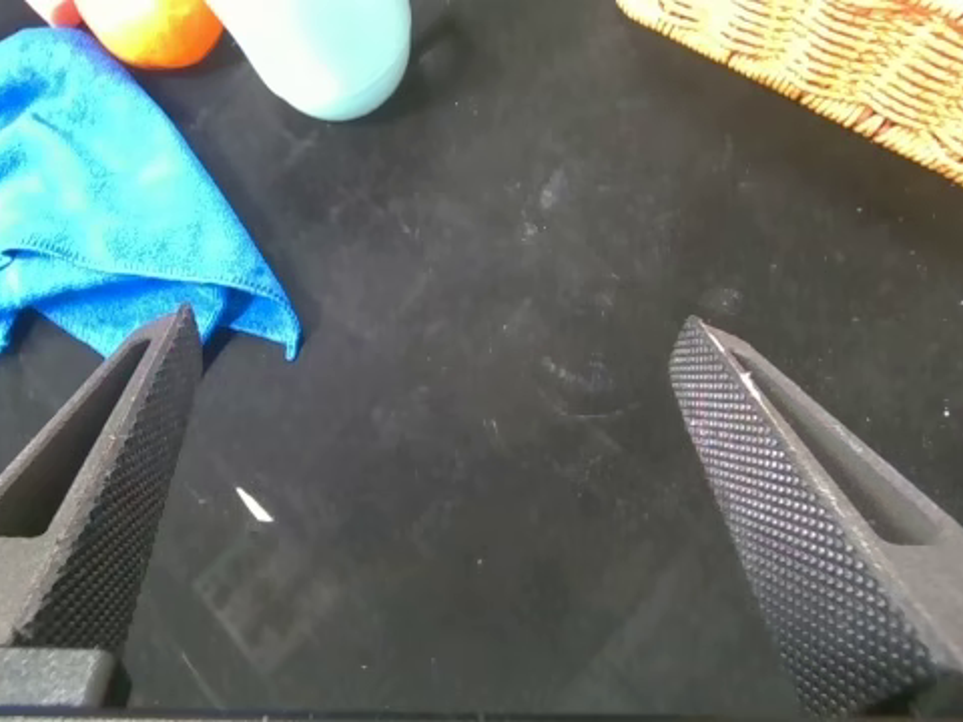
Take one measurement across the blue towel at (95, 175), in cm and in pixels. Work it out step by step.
Physical span ~ 15.4 cm
Endpoints: (95, 43), (95, 347)
Span in the image = 347 - 43 = 304 px
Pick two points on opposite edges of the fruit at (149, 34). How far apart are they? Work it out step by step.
Physical span ~ 5.9 cm
Endpoints: (95, 34), (219, 34)
Span in the image = 219 - 95 = 124 px
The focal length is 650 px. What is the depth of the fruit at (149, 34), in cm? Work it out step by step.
Depth = focal length * physical span / span in the image = 650 * 5.9 / 124 = 30.9 cm
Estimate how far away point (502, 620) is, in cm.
23.9
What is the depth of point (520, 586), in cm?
24.0
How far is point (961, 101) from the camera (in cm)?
21.0
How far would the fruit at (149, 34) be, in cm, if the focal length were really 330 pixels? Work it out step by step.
Depth = focal length * physical span / span in the image = 330 * 5.9 / 124 = 15.7 cm
